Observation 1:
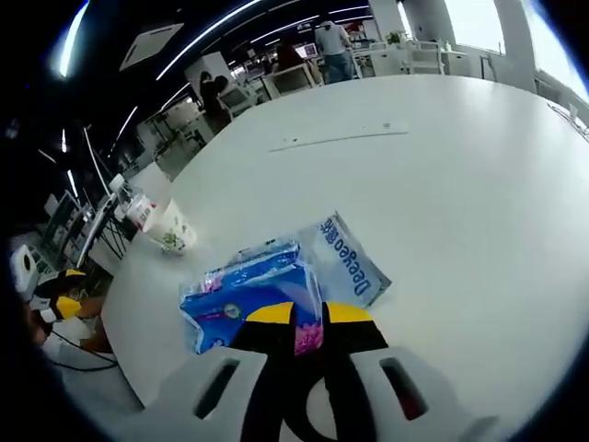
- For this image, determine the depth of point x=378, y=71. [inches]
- About 82 inches
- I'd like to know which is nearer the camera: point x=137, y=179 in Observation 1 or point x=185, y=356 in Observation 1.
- Point x=185, y=356 in Observation 1
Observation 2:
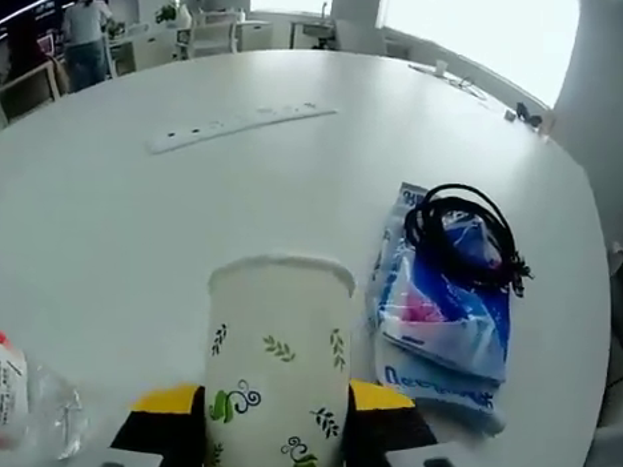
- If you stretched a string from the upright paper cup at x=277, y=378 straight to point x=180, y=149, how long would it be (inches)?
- About 12 inches
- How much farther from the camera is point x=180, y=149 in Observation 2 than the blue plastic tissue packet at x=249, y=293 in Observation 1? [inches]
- 6 inches
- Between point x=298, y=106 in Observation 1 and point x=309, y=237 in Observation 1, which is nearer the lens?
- Point x=309, y=237 in Observation 1
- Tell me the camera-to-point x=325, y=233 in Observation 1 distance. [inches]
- About 8 inches
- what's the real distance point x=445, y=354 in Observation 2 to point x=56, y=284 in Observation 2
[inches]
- About 11 inches
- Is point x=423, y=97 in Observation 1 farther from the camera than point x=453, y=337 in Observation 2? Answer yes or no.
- Yes
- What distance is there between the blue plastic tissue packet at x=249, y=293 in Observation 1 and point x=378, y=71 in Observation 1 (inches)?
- About 122 inches
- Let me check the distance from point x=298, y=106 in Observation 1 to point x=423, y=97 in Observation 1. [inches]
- About 16 inches
